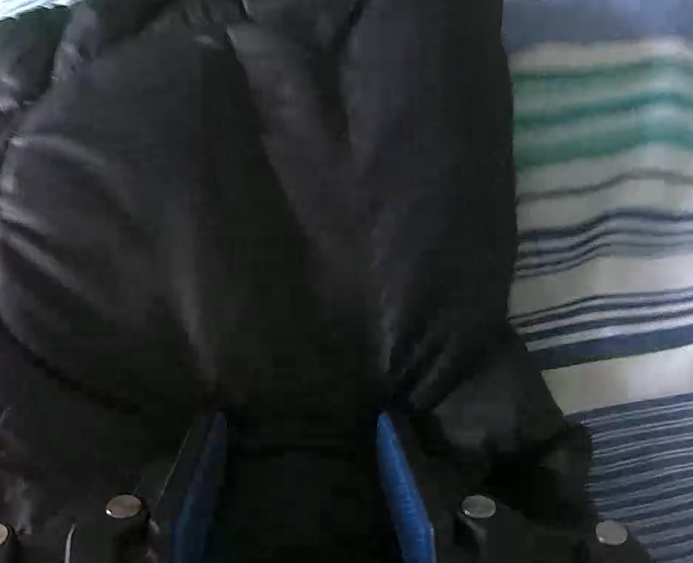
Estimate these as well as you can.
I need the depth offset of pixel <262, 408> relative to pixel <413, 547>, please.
3.0cm
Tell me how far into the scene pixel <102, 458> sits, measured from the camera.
9.1cm
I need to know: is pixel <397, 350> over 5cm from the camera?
yes
